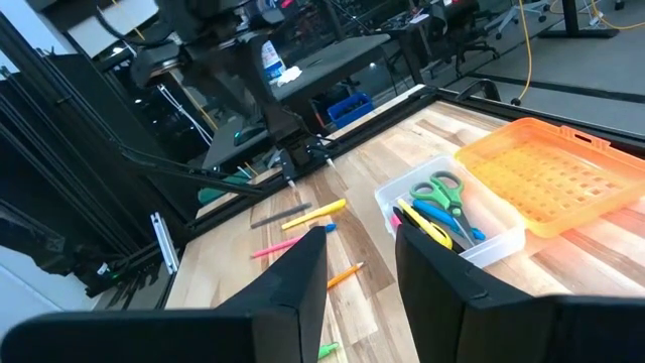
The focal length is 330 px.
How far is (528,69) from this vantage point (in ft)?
8.880

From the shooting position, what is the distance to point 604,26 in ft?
8.741

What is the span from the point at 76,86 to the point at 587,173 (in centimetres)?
290.6

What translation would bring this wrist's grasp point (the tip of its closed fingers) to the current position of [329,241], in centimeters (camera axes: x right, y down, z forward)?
(-1.1, 8.1, 42.8)

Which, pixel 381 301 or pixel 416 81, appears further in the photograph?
pixel 416 81

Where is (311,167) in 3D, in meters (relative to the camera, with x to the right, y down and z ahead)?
(-0.041, -0.031, 0.786)

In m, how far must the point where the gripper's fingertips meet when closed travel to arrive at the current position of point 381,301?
0.309

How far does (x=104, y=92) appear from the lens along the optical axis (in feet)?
8.490

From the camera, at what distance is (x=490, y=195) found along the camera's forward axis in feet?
1.330

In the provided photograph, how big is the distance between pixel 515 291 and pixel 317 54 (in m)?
1.496

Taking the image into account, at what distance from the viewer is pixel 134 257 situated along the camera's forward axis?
83.1 centimetres

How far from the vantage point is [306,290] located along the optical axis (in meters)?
0.063

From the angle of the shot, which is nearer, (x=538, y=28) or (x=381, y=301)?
(x=381, y=301)

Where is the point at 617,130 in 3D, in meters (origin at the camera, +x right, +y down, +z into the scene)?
(0.369, -0.064, 0.413)

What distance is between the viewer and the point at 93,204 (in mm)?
2520

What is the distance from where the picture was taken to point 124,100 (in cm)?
306.0

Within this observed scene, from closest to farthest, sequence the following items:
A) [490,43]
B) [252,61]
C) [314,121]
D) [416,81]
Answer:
[252,61]
[314,121]
[416,81]
[490,43]

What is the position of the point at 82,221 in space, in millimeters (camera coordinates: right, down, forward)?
(-1955, 321, 2549)

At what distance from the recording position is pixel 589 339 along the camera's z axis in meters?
0.035

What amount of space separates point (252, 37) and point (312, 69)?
0.884 metres

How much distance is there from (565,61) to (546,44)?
525 millimetres

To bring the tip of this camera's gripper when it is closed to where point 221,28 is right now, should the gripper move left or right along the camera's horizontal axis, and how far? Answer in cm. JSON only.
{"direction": "left", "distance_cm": 12.5}

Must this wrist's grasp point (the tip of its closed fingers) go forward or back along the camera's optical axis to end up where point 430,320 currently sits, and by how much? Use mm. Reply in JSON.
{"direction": "back", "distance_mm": 35}

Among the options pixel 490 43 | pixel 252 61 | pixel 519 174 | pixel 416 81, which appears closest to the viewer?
pixel 252 61

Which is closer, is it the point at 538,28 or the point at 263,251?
the point at 263,251

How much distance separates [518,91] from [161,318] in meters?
2.936

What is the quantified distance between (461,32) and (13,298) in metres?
4.452
